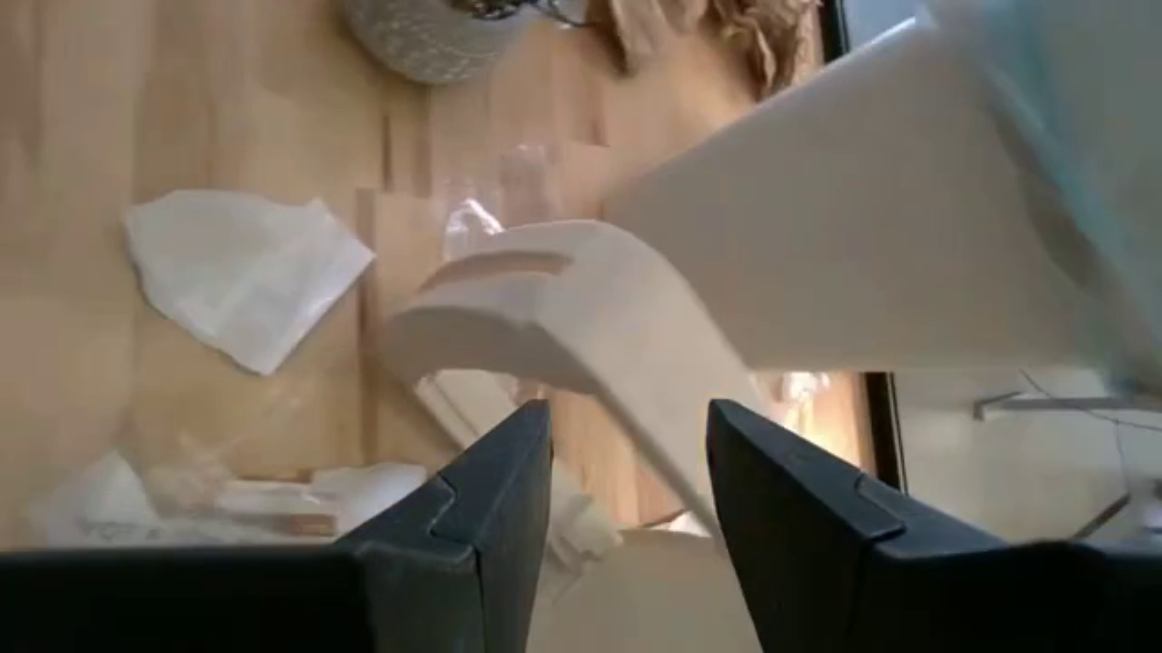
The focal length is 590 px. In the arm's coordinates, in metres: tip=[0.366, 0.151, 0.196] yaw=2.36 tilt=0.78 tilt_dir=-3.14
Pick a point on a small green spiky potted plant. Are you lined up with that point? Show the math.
Small green spiky potted plant: at (438, 38)
Going straight down, the gripper lands at: (348, 426)
Offset right in the picture ≈ 0.017 m
Offset up in the picture ≈ 0.182 m
Picture right, in the arm's axes = (cos(yaw), sin(yaw)) = (cos(2.36), sin(2.36)) = (-0.710, 0.704)
Picture up, in the arm's axes = (-sin(yaw), cos(yaw)) = (-0.704, -0.710)
Move = offset right × picture right + offset up × picture up = 0.017 × (-0.710, 0.704) + 0.182 × (-0.704, -0.710) = (-0.140, -0.117) m
Goal = tip + move = (0.366, 0.151) + (-0.140, -0.117) = (0.226, 0.034) m
Length of the move = √((-0.140)² + (-0.117)²) = 0.182 m
Lined up (within 0.02 m)? 0.182 ≥ 0.02, so no
